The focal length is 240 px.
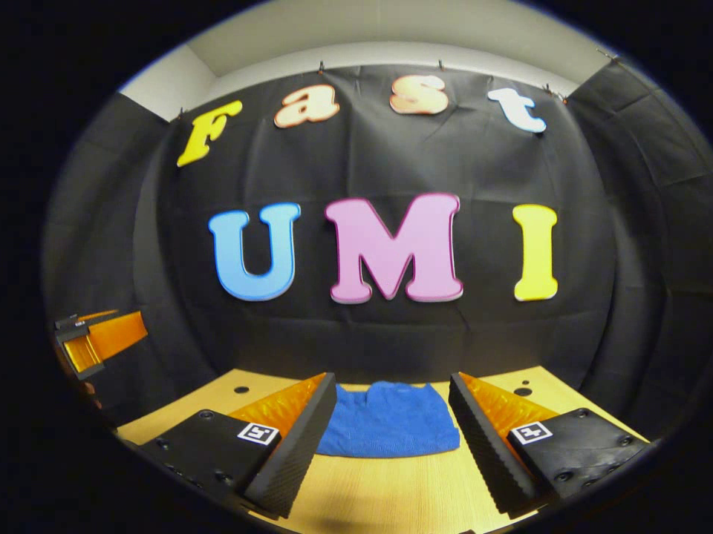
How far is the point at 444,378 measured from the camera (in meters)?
0.611

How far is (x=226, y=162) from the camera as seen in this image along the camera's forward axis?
2.199ft

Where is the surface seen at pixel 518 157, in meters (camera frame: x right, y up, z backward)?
(0.485, 0.399, -0.537)

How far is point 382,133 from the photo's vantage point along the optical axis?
1.965 feet

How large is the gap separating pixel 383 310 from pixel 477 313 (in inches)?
9.99

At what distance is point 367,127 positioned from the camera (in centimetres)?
60.5

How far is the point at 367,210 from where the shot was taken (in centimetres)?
60.2

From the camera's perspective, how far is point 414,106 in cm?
59.8

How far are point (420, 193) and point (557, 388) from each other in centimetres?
74.0

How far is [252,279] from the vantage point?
2.174 feet

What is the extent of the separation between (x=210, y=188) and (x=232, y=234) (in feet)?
0.783

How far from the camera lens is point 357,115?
0.614 metres

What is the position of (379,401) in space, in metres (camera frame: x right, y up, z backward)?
(0.048, -0.409, -0.541)

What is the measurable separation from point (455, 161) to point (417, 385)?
0.761 metres

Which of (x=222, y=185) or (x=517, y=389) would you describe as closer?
(x=517, y=389)

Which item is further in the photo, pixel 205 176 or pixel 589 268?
pixel 205 176

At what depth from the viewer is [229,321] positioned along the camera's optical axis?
0.703m

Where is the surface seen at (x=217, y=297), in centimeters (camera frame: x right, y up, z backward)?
(-47.3, -11.2, -69.9)

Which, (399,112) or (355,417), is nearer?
(355,417)

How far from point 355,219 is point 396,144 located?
285 millimetres

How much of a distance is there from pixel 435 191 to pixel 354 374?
0.641m
